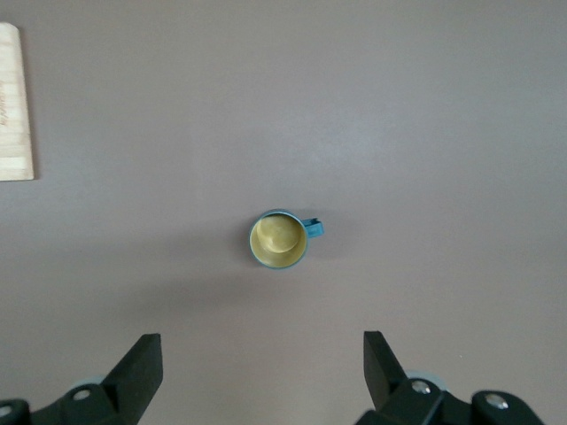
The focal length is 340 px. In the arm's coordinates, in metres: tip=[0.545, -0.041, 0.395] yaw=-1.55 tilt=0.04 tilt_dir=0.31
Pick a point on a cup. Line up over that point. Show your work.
Cup: pixel (278, 241)
Where the gripper would land: (279, 231)
Gap right in the image ≈ -0.001 m
Gap up in the image ≈ -0.017 m
Image right, in the arm's axes = (cos(yaw), sin(yaw)) = (cos(-1.55), sin(-1.55)) = (0.021, -1.000)
Image up, in the arm's axes = (-sin(yaw), cos(yaw)) = (1.000, 0.021)
Move = gap right × image right + gap up × image up = -0.001 × (0.021, -1.000) + (-0.017) × (1.000, 0.021) = (-0.017, 0.001) m
Goal = tip + move = (0.545, -0.041) + (-0.017, 0.001) = (0.528, -0.040) m
Distance to move = √((-0.017)² + 0.001²) = 0.017 m
Lined up before the move (within 0.02 m)? 0.017 < 0.02, so yes
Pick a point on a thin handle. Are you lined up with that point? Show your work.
Thin handle: pixel (314, 226)
Where the gripper would land: (279, 231)
Gap right in the image ≈ 0.054 m
Gap up in the image ≈ 0.010 m
Image right, in the arm's axes = (cos(yaw), sin(yaw)) = (cos(-1.55), sin(-1.55)) = (0.021, -1.000)
Image up, in the arm's axes = (-sin(yaw), cos(yaw)) = (1.000, 0.021)
Move = gap right × image right + gap up × image up = 0.054 × (0.021, -1.000) + 0.010 × (1.000, 0.021) = (0.011, -0.054) m
Goal = tip + move = (0.545, -0.041) + (0.011, -0.054) = (0.556, -0.095) m
Distance to move = √(0.011² + (-0.054)²) = 0.055 m
Lined up (within 0.02 m)? 0.055 ≥ 0.02, so no
